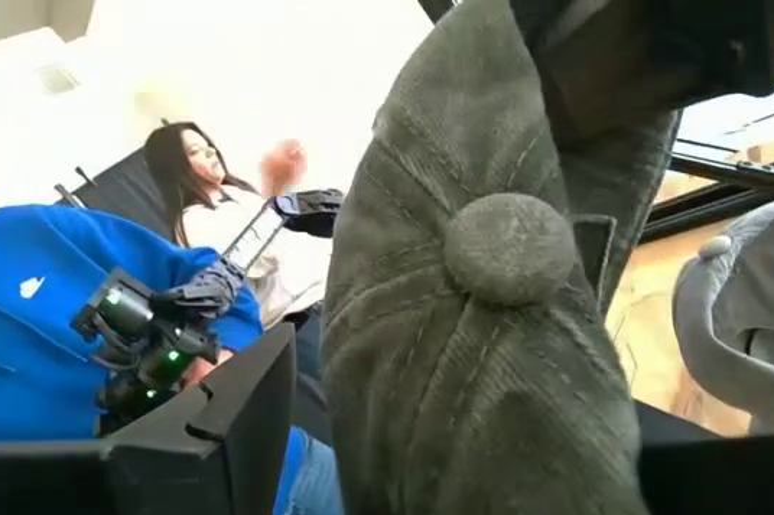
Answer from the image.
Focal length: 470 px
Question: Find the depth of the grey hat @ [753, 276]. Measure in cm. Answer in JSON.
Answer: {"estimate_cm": 31}

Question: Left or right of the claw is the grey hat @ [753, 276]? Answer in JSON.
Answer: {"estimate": "right"}

